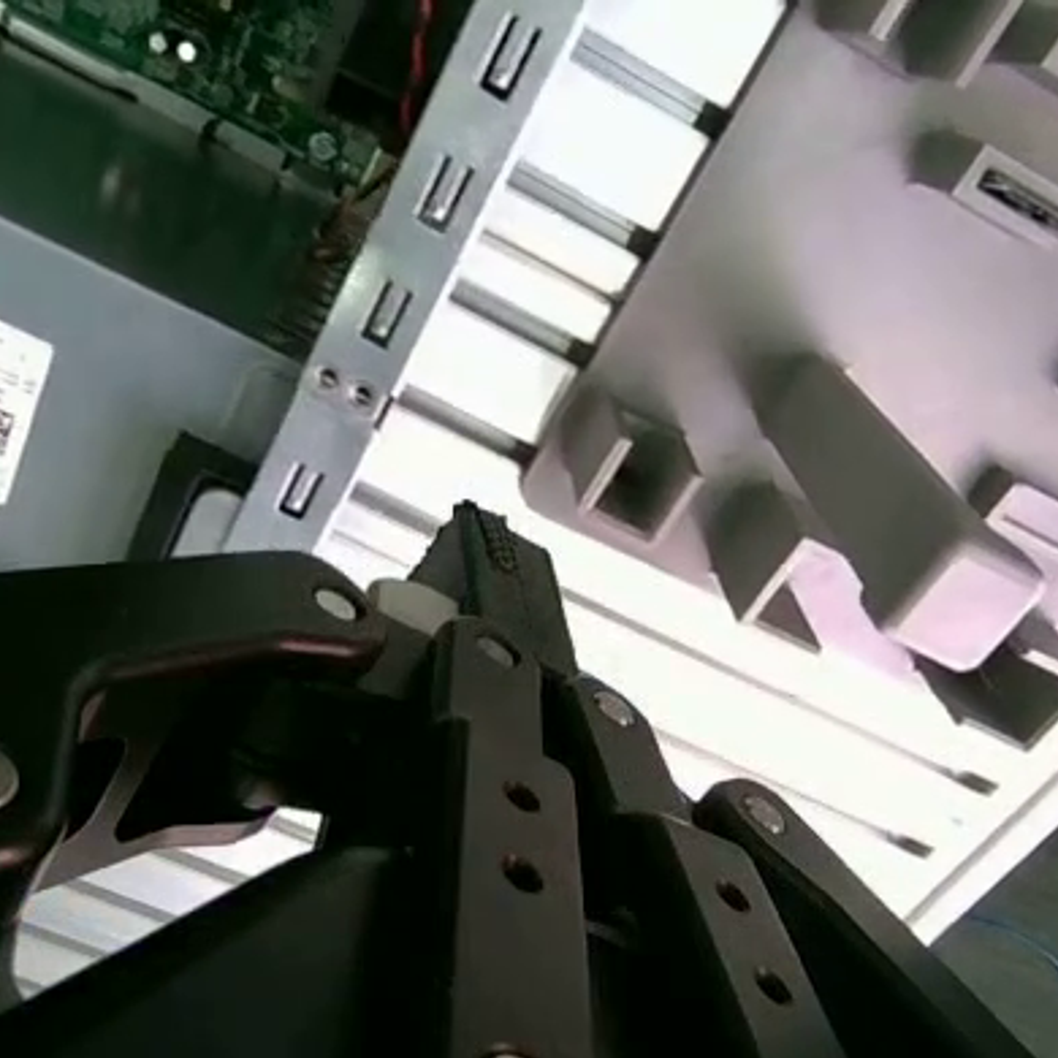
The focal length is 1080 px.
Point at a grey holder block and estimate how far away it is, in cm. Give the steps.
Location: (948, 584)
Edges: (847, 556), (934, 470)
Size in pixels = √((934 − 847)² + (556 − 470)²) = 122 px
Actual size ≈ 2.9 cm
Depth = focal length × actual size / size in pixels = 1080 × 2.9 / 122 = 25.7 cm
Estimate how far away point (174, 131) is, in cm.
31.8
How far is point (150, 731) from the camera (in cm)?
10.1
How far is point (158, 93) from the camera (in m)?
0.314
